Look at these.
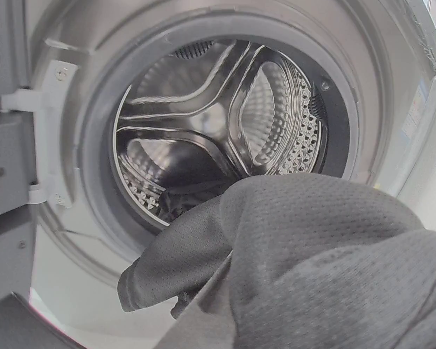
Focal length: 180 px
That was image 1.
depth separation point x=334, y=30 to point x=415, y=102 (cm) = 5.1
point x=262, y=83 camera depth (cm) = 41.6
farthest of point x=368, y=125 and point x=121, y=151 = point x=121, y=151
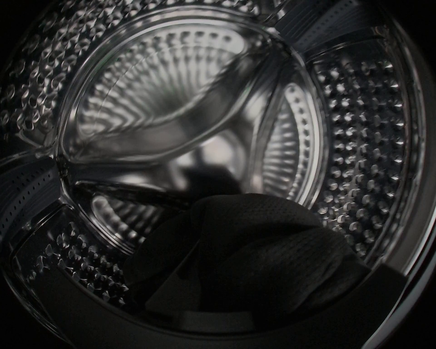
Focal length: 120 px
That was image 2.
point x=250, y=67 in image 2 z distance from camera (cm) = 11.8
